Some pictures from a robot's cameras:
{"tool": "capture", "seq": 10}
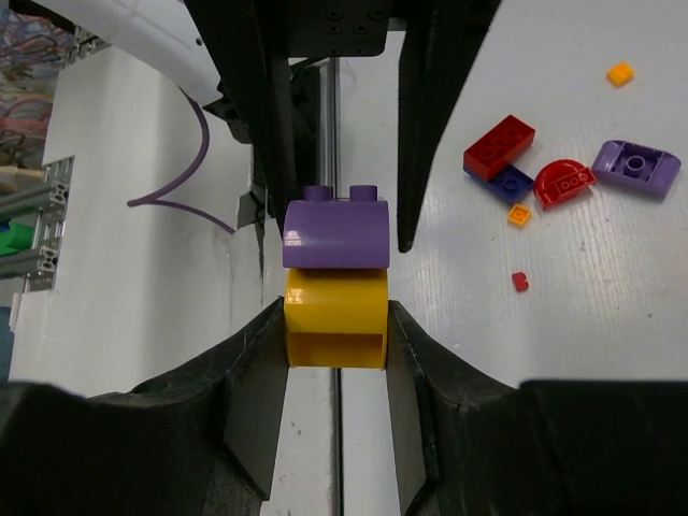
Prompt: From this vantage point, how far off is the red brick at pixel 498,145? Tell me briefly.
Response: The depth is 40.6 centimeters.

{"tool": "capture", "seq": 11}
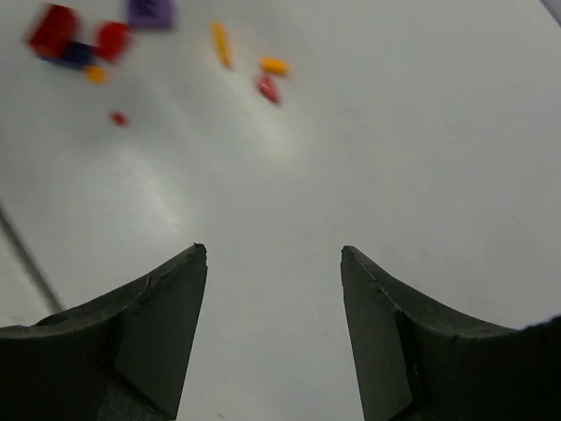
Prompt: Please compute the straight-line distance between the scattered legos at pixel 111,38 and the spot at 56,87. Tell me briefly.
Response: About 9.1 centimeters apart.

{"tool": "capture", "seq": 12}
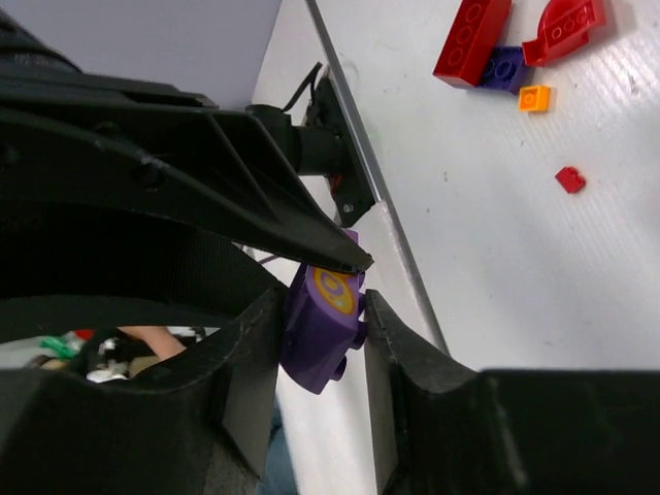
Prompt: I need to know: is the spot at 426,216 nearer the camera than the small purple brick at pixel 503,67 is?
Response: Nope.

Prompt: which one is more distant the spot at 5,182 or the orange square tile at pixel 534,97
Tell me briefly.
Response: My answer is the orange square tile at pixel 534,97.

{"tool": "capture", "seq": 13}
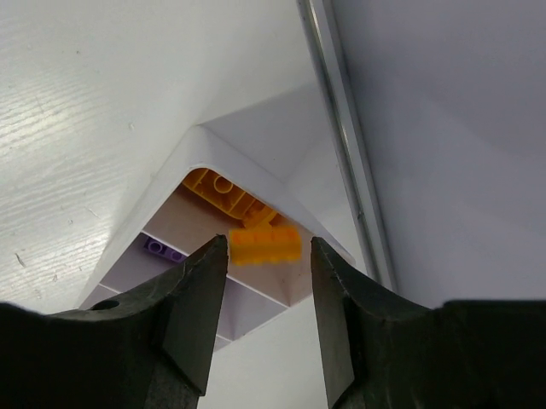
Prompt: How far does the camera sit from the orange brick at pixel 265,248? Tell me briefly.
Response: Approximately 14.8 centimeters.

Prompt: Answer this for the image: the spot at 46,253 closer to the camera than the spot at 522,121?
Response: Nope.

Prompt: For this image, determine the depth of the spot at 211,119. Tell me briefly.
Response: It's roughly 25.3 centimeters from the lens.

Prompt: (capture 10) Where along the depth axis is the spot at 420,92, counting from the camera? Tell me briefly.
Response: Its depth is about 12.2 centimeters.

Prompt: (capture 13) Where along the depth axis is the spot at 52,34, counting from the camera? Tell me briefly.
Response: Approximately 21.1 centimeters.

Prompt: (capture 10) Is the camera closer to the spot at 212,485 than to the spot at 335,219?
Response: Yep.

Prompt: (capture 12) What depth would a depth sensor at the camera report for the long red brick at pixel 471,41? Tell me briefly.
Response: Its depth is about 29.7 centimeters.

